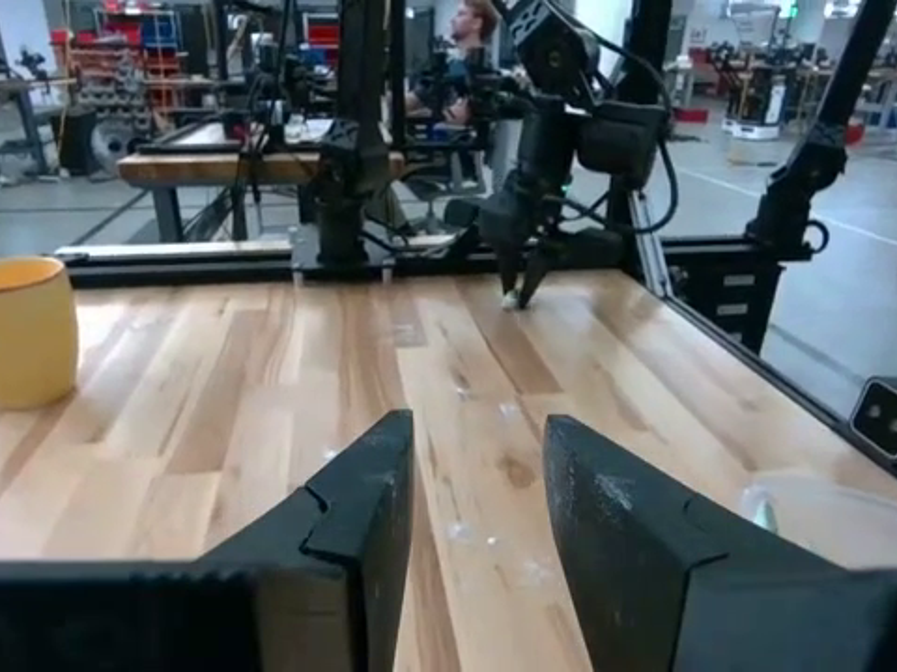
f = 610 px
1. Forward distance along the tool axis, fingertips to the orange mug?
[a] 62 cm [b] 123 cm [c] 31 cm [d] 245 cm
c
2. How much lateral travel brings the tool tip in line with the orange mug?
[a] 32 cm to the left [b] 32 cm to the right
a
